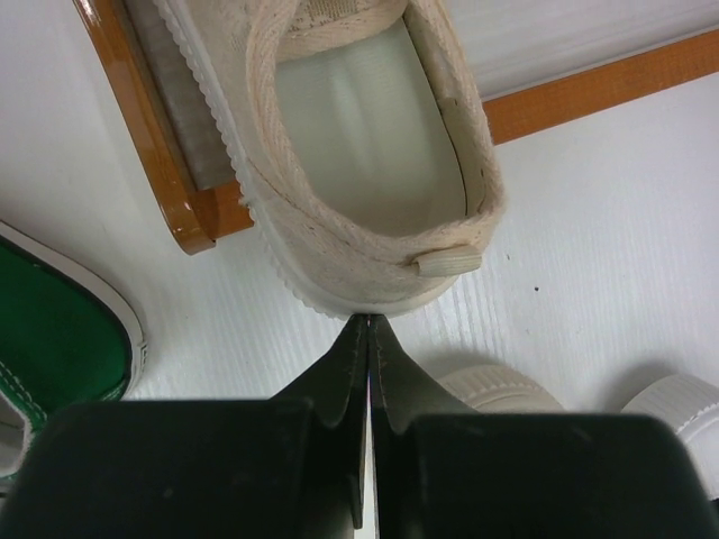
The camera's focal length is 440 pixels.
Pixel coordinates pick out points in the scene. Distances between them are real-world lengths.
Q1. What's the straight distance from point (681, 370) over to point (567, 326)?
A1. around 0.082m

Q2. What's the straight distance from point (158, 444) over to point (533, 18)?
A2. around 0.251m

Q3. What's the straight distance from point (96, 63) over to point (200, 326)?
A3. around 0.120m

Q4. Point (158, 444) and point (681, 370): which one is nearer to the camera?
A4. point (158, 444)

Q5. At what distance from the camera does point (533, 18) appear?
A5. around 0.216m

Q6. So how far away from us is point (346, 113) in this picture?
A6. around 0.154m

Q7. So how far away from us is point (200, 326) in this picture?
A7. around 0.200m

